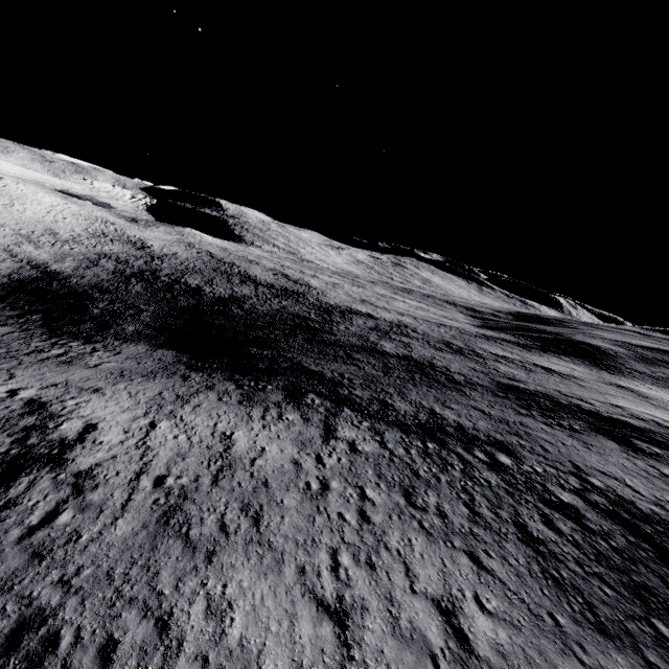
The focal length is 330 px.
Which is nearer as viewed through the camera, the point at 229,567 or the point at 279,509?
the point at 229,567

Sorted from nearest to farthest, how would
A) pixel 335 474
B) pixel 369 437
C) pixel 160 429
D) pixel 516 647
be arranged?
1. pixel 516 647
2. pixel 335 474
3. pixel 160 429
4. pixel 369 437

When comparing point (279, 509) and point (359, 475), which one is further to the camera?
point (359, 475)

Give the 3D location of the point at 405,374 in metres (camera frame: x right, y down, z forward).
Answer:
(7.26, 4.14, 34.41)

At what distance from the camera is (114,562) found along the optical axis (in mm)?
9203

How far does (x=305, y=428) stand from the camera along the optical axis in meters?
19.9

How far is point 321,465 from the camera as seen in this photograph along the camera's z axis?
52.3 feet

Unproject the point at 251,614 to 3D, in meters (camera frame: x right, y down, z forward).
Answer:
(-2.09, 7.03, 8.41)

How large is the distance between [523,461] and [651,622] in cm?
941

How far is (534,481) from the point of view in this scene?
17.4 metres

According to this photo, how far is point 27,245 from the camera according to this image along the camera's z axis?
64500mm

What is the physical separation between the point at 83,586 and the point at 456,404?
1004 inches

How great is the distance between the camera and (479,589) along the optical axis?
34.2 feet

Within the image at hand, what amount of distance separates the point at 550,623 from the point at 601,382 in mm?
47597

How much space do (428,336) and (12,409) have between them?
52.8 metres

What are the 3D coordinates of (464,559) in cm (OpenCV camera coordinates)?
(448, 776, 1152)

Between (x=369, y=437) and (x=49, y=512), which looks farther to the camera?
(x=369, y=437)

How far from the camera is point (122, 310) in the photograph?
160 ft

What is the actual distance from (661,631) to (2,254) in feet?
283

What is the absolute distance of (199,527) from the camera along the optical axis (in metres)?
11.0

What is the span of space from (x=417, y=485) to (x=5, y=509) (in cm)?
1514

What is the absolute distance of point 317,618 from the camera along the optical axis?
861 centimetres

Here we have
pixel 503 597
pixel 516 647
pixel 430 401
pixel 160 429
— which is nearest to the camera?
pixel 516 647
